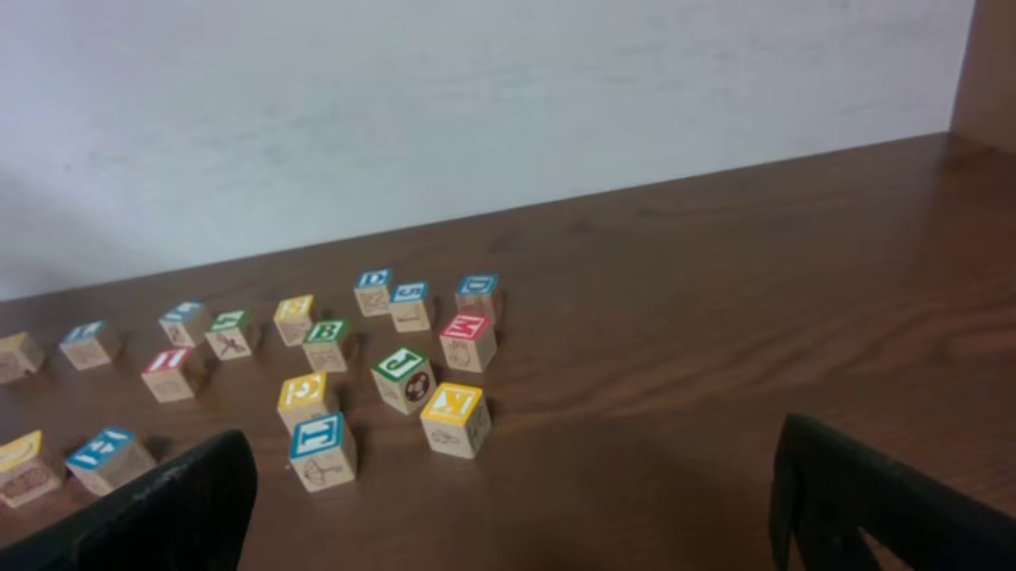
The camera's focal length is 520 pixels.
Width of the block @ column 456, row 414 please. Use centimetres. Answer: 4.2
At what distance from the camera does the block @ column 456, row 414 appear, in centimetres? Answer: 30.0
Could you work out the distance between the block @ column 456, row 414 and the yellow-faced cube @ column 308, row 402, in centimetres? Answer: 10.4
